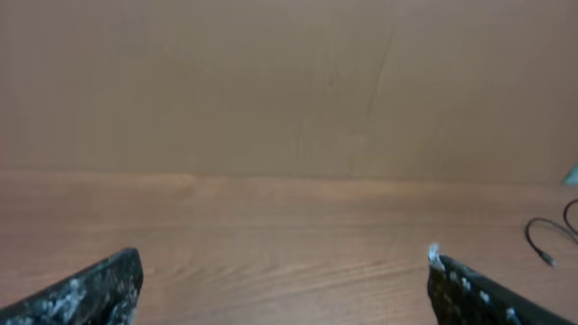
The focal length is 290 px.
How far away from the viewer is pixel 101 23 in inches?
18.98

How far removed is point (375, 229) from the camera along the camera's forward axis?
1.898ft

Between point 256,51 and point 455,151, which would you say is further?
point 455,151

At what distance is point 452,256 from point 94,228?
633 millimetres

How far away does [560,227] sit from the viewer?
0.673m

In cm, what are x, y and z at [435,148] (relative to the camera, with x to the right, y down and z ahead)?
(36.2, -3.6, 72.7)

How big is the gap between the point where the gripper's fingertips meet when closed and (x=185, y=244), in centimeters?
43.4

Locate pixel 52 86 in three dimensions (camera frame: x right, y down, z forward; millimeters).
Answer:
(-424, -137, 519)

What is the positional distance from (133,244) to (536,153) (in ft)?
3.242

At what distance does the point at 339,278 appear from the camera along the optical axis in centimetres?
46.7

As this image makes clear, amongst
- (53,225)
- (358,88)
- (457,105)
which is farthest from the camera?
(457,105)

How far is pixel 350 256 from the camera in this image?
0.510 m

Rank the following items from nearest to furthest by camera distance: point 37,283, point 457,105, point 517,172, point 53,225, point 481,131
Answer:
point 37,283 → point 53,225 → point 457,105 → point 481,131 → point 517,172

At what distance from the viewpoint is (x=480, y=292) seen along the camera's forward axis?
2.80 inches

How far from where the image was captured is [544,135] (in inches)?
30.02

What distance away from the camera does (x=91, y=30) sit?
48.4 cm

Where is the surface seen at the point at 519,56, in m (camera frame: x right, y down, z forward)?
(0.501, -0.233, 0.634)

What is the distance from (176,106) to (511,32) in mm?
699

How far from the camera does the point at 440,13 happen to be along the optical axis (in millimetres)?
560

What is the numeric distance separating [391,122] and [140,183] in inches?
21.96

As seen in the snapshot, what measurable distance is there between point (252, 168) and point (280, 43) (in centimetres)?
27.5

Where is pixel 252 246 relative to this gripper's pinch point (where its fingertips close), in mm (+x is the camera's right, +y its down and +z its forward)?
(-63, 108, 401)

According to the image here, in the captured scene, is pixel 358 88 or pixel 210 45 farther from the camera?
pixel 358 88

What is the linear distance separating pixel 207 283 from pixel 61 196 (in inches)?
13.25

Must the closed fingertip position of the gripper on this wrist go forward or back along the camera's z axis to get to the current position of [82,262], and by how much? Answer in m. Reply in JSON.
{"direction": "forward", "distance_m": 0.331}

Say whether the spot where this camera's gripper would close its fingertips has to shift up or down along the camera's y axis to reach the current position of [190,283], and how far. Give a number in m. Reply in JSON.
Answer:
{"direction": "down", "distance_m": 0.140}
